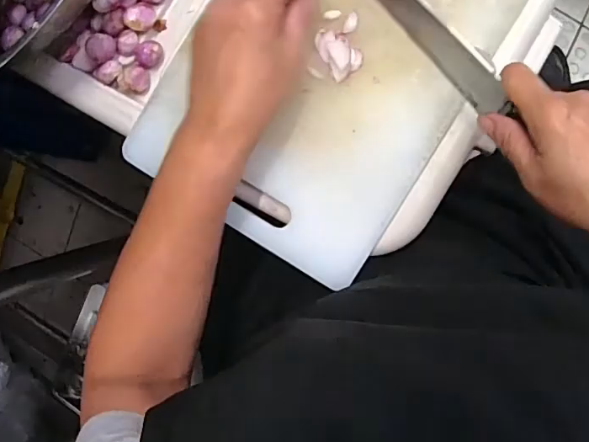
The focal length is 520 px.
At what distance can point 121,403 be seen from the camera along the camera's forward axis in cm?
30.8

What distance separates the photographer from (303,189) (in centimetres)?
37.7

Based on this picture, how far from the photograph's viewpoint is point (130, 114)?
40.1 cm

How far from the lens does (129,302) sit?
0.32 meters

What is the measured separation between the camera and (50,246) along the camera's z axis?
1185 mm

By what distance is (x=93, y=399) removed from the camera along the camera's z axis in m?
0.31

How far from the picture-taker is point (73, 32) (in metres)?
0.41

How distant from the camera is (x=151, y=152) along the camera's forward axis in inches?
15.33

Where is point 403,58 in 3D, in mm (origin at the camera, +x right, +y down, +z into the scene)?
(78, -121, 364)

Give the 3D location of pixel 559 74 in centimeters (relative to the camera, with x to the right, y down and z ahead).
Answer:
(51.7, -30.7, 90.7)

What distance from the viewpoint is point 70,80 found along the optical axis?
0.42 m
